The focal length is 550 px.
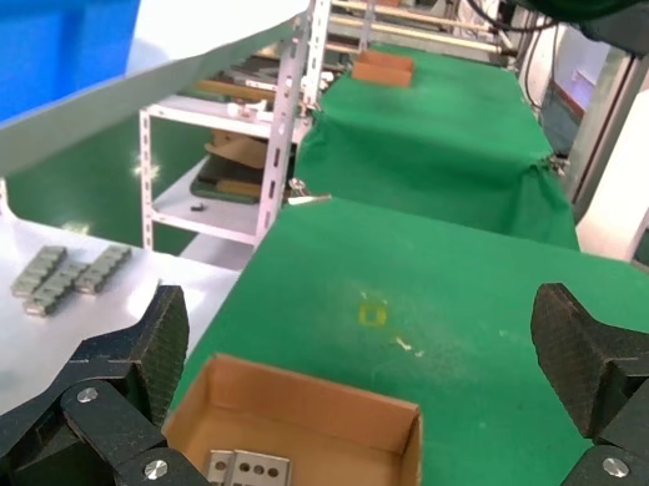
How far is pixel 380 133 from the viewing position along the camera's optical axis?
1282 mm

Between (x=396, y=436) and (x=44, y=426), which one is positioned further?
(x=396, y=436)

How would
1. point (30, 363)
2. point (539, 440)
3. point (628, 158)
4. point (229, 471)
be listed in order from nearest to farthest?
point (229, 471) → point (539, 440) → point (30, 363) → point (628, 158)

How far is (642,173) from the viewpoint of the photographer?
1700 mm

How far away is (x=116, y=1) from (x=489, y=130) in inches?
48.61

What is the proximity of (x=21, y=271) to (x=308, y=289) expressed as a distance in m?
0.438

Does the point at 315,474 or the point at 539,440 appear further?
the point at 539,440

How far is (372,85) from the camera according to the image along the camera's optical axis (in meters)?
1.556

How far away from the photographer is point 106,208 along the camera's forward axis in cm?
207.6

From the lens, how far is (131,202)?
2.146 metres

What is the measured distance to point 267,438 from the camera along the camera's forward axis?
445mm

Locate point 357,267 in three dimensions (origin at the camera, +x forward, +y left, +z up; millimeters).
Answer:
(704, -43, -32)

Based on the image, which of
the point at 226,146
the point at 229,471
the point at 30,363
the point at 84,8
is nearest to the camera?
the point at 84,8

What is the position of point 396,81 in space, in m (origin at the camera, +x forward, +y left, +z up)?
(1.585, -0.207, 0.464)

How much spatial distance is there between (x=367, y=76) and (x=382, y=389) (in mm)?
1221

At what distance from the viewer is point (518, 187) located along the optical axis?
130.0 centimetres

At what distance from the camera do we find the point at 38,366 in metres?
0.621

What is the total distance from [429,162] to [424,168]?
0.019 metres

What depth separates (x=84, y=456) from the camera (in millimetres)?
100

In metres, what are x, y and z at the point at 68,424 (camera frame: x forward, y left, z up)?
(0.103, 0.050, -0.035)

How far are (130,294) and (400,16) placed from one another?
226.8 cm

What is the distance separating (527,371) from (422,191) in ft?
2.672

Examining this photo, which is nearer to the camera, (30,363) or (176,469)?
(176,469)
